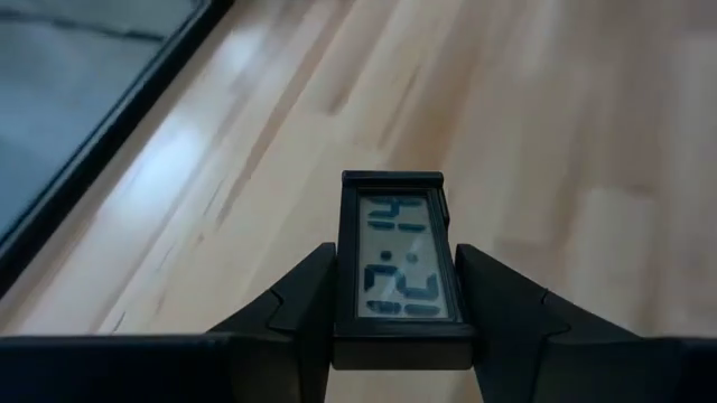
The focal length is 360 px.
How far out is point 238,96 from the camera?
1.058 ft

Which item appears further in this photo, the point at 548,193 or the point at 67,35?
the point at 67,35

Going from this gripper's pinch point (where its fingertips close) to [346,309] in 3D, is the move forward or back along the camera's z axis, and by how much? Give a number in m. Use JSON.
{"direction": "back", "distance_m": 0.023}

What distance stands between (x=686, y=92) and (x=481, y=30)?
5.86 inches

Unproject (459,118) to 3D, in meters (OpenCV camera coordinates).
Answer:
(0.072, -0.063, 0.263)

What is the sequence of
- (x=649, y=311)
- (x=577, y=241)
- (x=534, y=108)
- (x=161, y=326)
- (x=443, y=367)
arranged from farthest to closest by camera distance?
(x=534, y=108)
(x=161, y=326)
(x=577, y=241)
(x=649, y=311)
(x=443, y=367)

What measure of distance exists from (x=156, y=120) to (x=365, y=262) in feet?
1.026

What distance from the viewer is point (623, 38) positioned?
0.267 metres

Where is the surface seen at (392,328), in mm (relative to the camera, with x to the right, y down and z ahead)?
(7, 28, 82)

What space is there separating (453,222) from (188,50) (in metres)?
0.317

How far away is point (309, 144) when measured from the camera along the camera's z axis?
28.0cm

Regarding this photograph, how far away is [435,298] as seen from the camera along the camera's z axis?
0.293ft

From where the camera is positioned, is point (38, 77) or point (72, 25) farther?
point (72, 25)

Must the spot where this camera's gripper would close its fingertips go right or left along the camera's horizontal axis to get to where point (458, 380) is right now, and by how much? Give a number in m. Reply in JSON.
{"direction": "right", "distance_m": 0.040}

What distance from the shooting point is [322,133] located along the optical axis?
283 mm

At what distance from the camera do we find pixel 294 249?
0.787 feet

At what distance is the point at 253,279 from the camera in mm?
236

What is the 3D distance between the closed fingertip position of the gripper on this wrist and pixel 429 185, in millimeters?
31

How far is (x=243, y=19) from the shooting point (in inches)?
14.88

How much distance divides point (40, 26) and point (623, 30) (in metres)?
2.982

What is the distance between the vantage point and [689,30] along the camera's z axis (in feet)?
0.847

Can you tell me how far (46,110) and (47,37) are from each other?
70.0 cm

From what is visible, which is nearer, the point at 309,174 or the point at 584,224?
the point at 584,224

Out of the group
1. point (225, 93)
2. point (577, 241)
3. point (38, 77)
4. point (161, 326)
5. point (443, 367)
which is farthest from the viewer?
point (38, 77)

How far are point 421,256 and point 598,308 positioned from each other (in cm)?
14.4

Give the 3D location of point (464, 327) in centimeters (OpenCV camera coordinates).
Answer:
(2.4, 2.8, 8.3)

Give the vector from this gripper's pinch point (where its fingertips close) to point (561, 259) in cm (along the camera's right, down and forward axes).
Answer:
(10.2, 1.2, 9.2)
